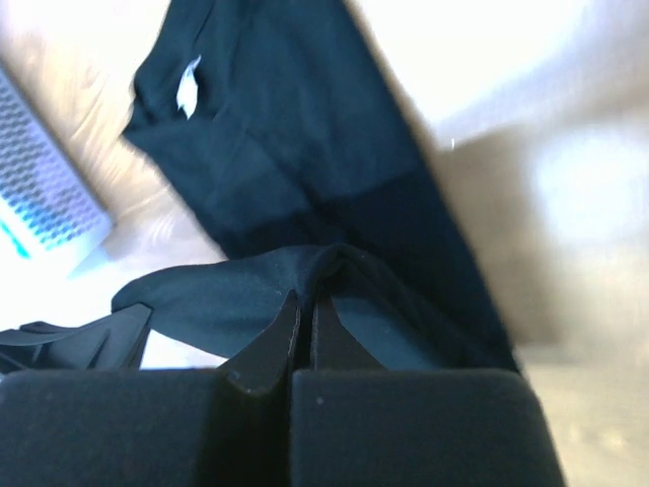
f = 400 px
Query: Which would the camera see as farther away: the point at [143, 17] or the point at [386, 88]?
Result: The point at [143, 17]
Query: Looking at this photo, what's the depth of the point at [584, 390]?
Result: 21.3 cm
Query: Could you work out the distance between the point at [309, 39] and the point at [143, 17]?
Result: 14.7 cm
